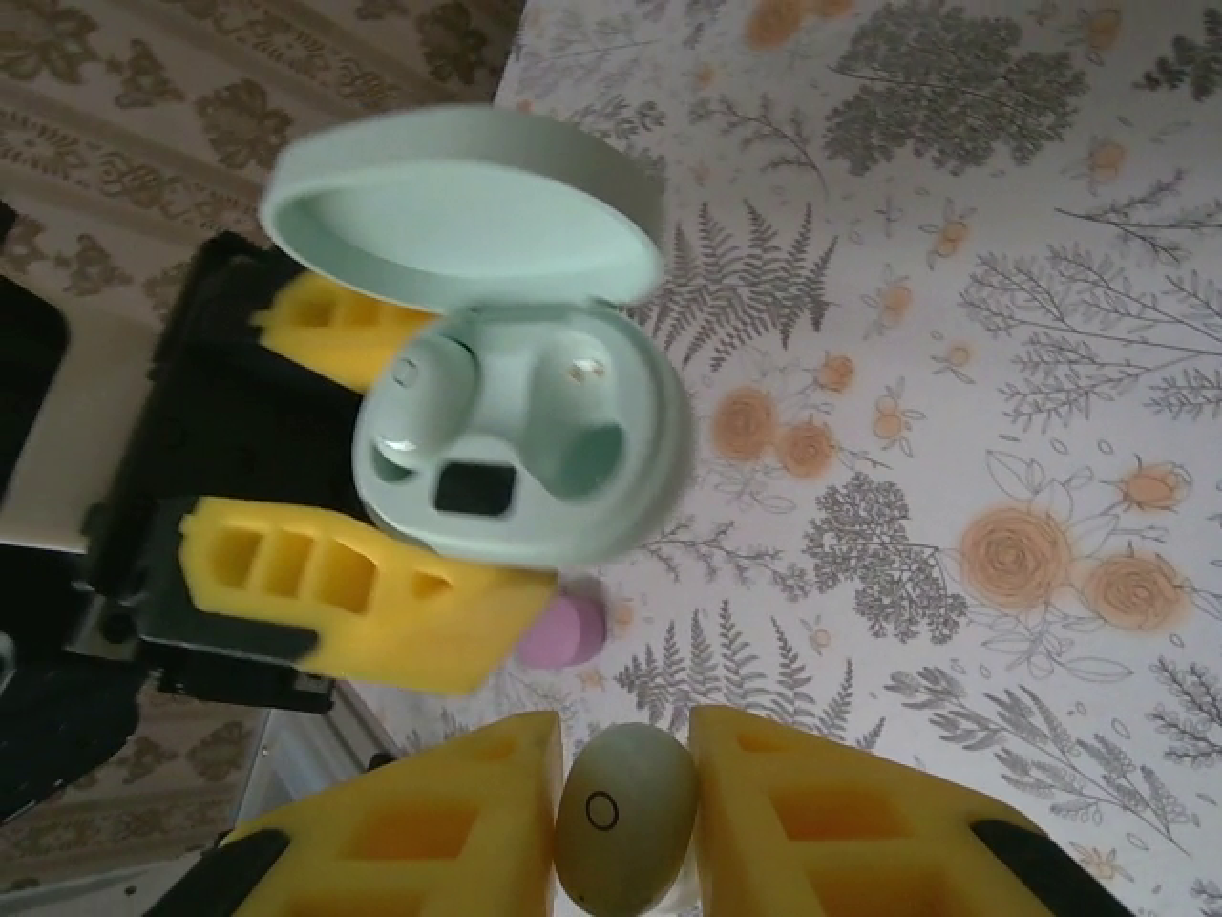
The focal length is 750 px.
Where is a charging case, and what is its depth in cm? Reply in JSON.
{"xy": [499, 220], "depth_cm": 10.6}
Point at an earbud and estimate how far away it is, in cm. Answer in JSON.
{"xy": [422, 405], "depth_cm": 11.3}
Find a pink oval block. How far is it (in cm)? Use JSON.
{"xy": [566, 639], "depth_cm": 43.0}
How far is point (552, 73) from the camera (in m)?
0.57
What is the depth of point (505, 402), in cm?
11.3
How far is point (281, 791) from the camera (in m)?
0.68
